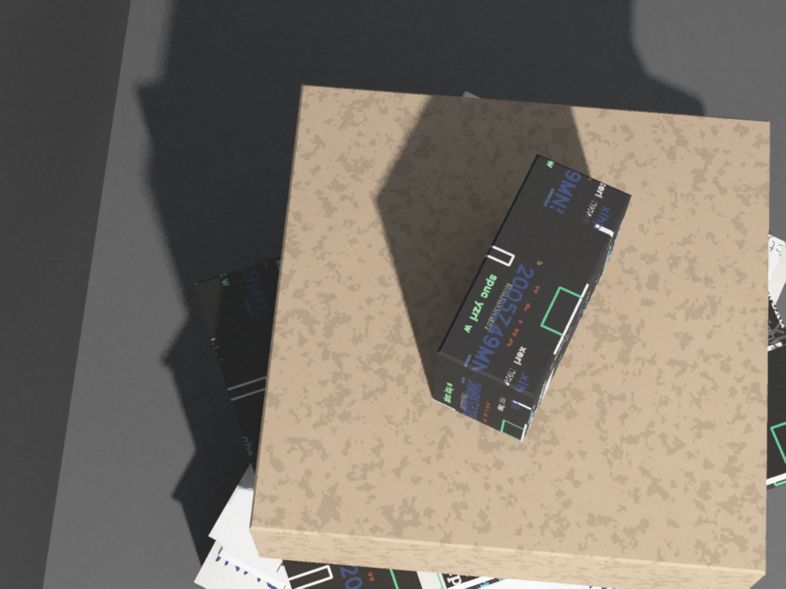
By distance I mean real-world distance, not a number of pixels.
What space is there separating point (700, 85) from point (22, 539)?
323 mm

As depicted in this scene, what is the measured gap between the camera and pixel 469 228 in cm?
51.6

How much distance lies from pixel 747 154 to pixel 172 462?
0.244 metres

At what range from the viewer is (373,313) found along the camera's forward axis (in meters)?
0.506

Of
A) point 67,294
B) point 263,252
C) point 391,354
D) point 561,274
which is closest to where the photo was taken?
point 561,274

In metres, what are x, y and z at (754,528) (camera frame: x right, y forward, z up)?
(0.105, 0.483, -0.068)

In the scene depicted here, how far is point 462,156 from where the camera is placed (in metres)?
0.524

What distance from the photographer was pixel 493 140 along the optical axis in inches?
20.71

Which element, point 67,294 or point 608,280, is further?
point 67,294

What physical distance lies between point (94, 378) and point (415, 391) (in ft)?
0.605

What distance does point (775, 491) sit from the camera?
0.621m

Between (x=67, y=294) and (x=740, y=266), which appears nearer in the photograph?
(x=740, y=266)

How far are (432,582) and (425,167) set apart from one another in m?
0.130

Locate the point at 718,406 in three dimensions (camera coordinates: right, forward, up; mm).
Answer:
(97, 496, -33)

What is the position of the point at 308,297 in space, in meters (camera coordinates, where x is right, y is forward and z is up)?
(-0.026, 0.508, -0.001)

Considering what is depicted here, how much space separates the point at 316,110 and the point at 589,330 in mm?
112

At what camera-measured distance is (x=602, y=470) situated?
1.605 ft

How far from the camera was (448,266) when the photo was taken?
511 millimetres

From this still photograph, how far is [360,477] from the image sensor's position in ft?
1.603

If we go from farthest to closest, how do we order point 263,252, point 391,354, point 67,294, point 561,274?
1. point 263,252
2. point 67,294
3. point 391,354
4. point 561,274

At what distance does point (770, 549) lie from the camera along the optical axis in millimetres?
614

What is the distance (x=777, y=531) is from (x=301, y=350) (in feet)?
0.711
